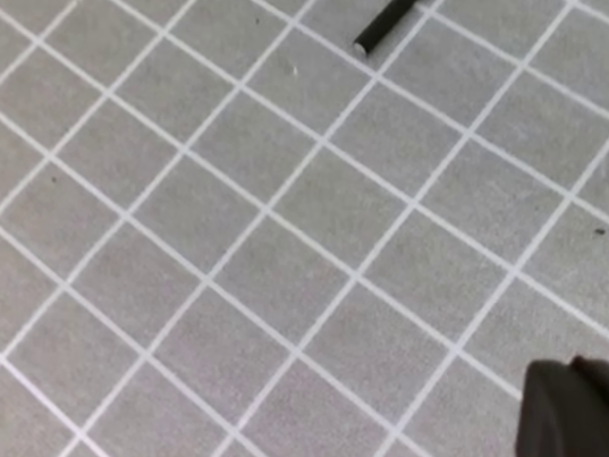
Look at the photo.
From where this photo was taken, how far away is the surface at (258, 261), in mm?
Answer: 284 mm
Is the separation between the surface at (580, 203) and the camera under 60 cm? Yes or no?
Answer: yes
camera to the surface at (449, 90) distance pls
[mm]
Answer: 303 mm
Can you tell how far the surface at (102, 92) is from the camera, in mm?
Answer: 315 mm
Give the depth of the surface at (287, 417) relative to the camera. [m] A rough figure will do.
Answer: 0.26 m
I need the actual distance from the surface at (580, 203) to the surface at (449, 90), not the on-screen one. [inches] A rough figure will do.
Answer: 3 in
